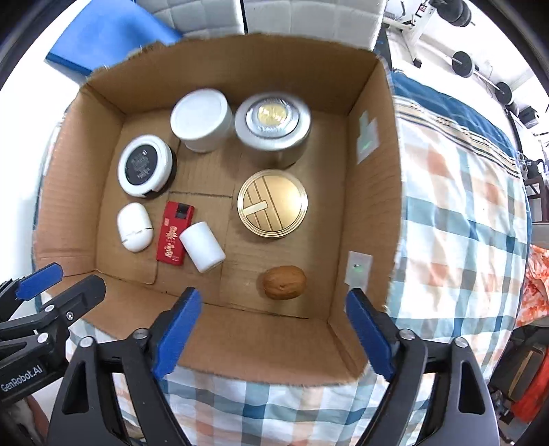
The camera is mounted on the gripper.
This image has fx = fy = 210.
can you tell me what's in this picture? an open cardboard box with a handful of small containers and other little items in it, sitting on a plaid cloth with black gripper parts around the edges.
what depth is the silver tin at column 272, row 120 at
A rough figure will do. Depth: 161 mm.
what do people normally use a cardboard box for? storing or shipping things
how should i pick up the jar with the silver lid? grip it around the sides, keep it upright
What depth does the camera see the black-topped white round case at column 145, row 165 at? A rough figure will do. The depth is 196 mm.
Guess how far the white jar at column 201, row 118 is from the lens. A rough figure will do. About 187 mm from the camera.
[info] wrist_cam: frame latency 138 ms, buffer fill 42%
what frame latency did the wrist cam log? the wrist cam logged a frame latency of 138 ms.
